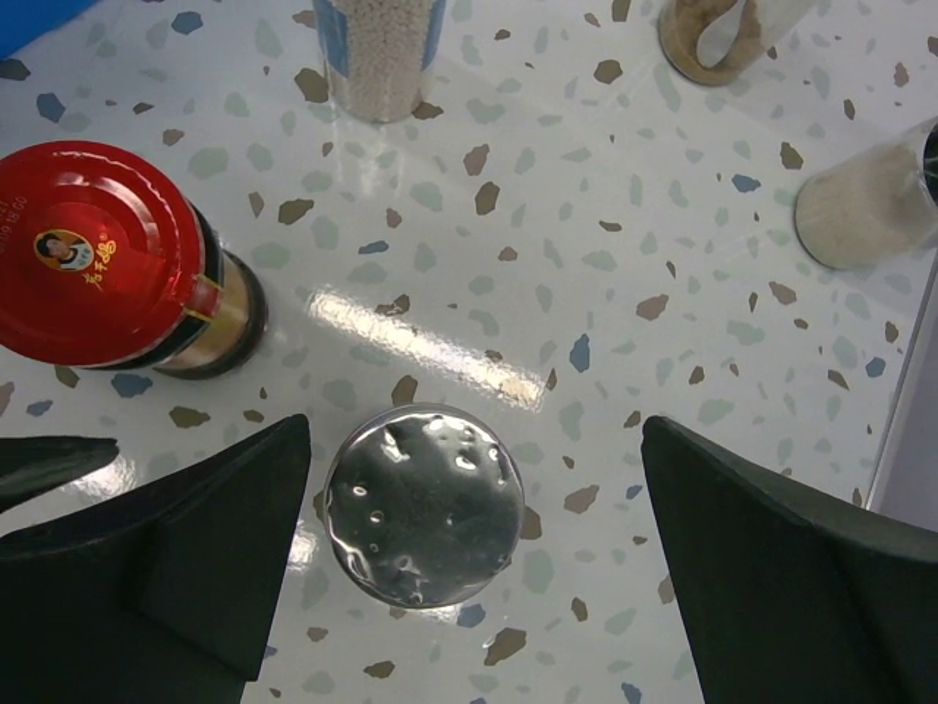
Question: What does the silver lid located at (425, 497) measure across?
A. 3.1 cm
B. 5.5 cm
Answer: B

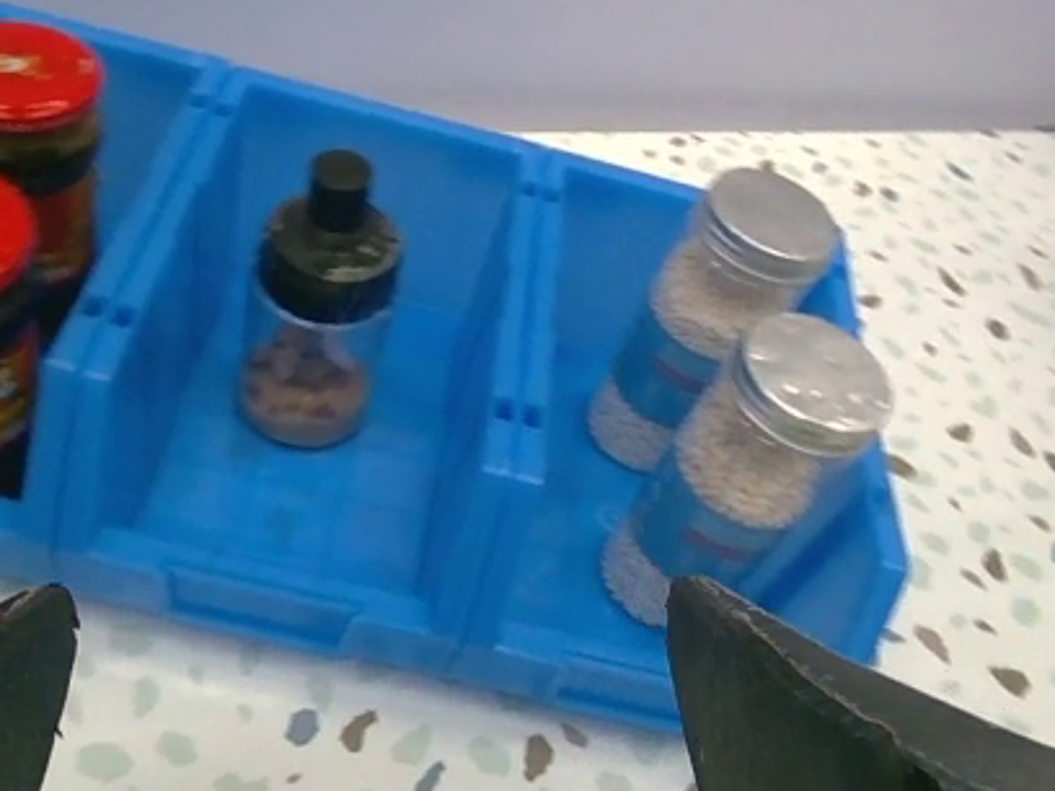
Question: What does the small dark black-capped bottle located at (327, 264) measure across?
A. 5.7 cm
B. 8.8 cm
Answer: A

